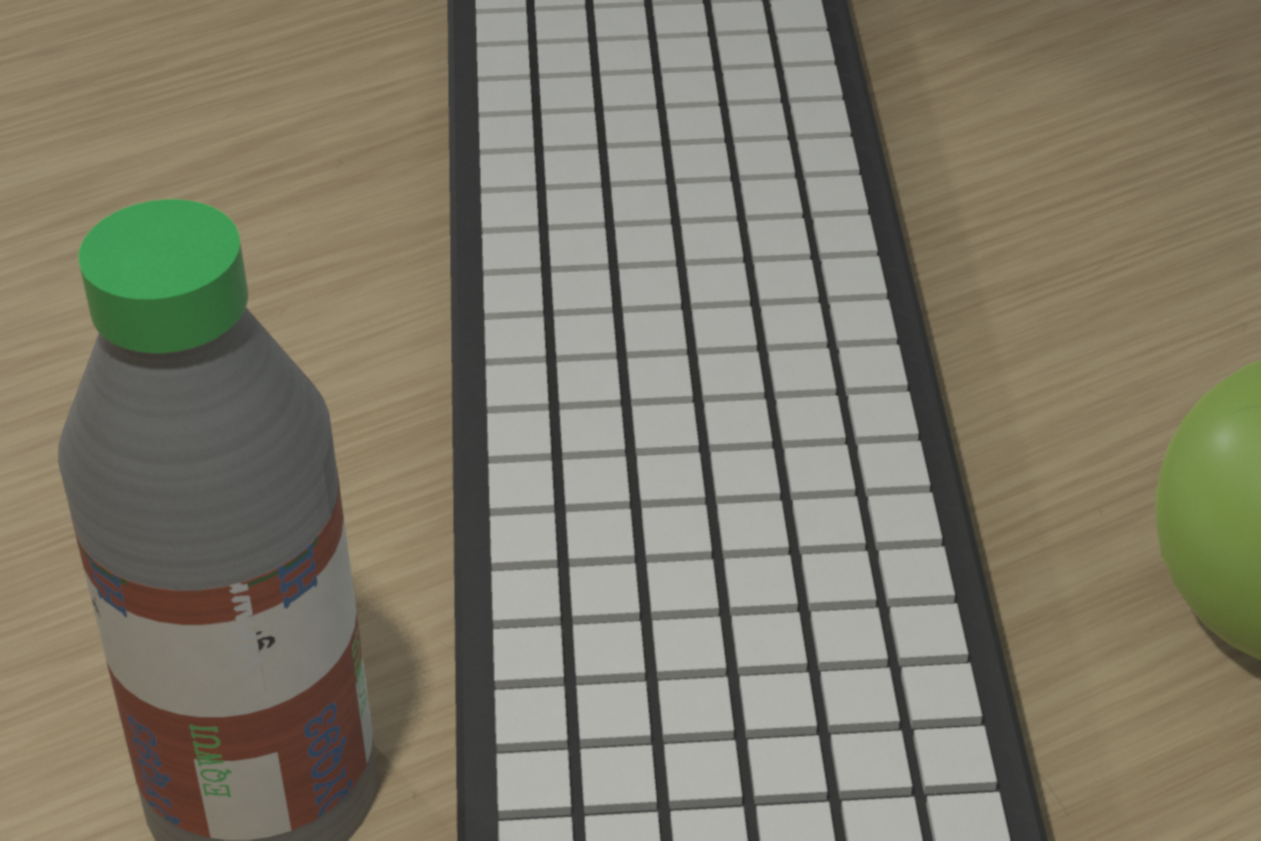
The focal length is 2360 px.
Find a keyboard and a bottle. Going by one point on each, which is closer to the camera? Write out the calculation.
Keyboard: pixel (702, 447), depth ≈ 61.1 cm
Bottle: pixel (214, 543), depth ≈ 45.6 cm
Compare the depths: 45.6 < 61.1
Closer: bottle
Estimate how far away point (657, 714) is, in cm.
54.5
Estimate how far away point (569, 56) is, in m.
0.738
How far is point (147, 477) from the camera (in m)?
0.450
